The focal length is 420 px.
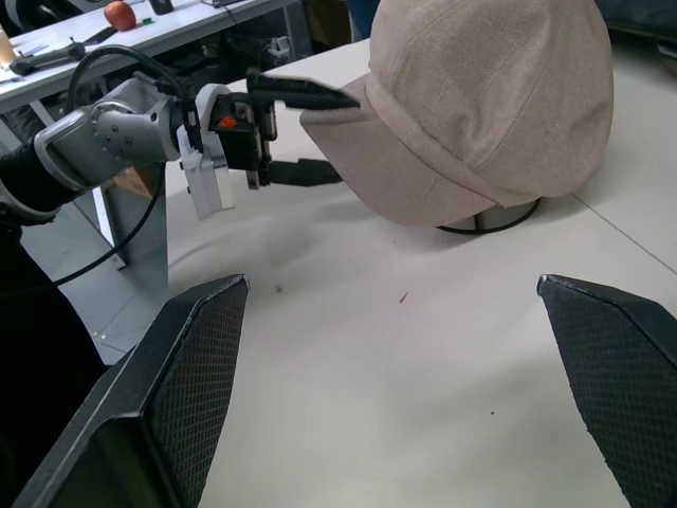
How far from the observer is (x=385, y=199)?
316 mm

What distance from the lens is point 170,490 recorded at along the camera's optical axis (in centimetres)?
6.0

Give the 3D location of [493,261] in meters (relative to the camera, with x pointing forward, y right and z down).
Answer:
(0.335, 0.129, 0.007)

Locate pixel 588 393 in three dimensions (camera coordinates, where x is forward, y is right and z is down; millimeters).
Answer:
(82, 51, 28)

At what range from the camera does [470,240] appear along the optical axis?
1.171 feet

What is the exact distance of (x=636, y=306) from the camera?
0.07m

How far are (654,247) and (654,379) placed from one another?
316mm

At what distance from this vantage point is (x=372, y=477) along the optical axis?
0.24 m

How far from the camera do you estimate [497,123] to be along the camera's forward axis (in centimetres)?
27.3

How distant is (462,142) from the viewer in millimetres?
285

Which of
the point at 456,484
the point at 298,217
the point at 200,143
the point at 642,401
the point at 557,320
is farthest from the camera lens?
the point at 298,217

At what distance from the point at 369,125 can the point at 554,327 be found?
0.24 metres

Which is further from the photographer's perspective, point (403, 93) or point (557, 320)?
point (403, 93)

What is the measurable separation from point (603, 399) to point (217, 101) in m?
0.31

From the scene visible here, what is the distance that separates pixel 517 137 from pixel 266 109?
18.0 cm

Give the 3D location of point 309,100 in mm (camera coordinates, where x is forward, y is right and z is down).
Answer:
(301, -17, -111)

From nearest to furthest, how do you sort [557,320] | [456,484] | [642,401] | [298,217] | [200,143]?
[642,401], [557,320], [456,484], [200,143], [298,217]

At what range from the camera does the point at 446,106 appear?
27.5cm

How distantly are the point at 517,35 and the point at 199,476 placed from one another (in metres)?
0.29

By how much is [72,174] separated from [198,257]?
13.1cm

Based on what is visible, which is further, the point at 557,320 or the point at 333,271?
the point at 333,271

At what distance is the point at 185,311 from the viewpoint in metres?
0.07
